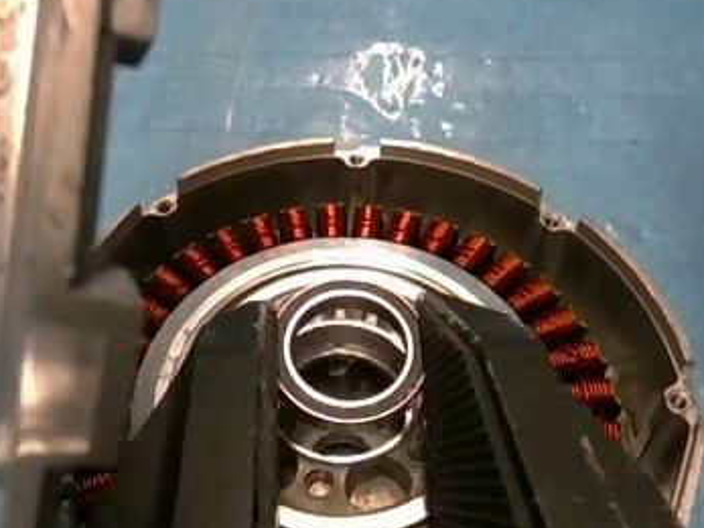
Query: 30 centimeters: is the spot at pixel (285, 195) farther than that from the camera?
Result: Nope.
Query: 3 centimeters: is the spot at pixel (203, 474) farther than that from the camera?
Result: Yep.
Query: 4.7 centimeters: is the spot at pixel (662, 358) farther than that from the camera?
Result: Yep.
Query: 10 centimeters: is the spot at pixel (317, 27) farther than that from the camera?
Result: Yep.
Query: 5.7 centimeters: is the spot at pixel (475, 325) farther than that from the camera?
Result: Yep.
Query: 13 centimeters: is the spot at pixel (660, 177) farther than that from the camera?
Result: Yep.
